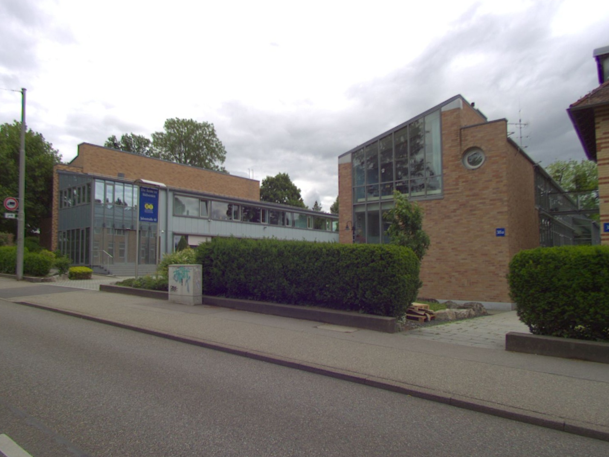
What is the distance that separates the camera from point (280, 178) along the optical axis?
64447 mm

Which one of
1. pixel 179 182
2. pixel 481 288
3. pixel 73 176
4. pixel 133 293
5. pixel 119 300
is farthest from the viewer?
pixel 179 182

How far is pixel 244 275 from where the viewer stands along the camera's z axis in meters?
10.9

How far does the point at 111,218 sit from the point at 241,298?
2060cm

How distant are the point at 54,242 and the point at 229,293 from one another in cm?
2392

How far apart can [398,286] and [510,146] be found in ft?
39.8

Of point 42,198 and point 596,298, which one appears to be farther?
point 42,198

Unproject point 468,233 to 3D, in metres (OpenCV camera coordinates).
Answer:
(6.54, 0.20, 17.85)

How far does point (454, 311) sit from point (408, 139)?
978 cm

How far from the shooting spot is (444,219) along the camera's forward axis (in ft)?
60.5

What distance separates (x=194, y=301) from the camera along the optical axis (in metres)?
11.2

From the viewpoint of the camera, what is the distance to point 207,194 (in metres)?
34.5

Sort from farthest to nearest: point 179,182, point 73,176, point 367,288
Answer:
point 179,182 → point 73,176 → point 367,288

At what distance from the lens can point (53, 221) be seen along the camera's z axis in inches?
1160

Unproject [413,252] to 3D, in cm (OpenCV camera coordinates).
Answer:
(222, 49, 903)

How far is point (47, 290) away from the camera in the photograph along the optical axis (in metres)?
14.5

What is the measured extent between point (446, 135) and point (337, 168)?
5.36 m

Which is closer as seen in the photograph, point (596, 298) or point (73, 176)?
point (596, 298)

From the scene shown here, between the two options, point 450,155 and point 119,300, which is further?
point 450,155

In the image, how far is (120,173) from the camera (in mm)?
31161

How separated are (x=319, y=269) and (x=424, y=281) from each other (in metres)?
2.21

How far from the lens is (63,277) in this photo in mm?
20443

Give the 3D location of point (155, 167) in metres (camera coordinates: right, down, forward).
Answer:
(-13.14, -5.24, 36.52)
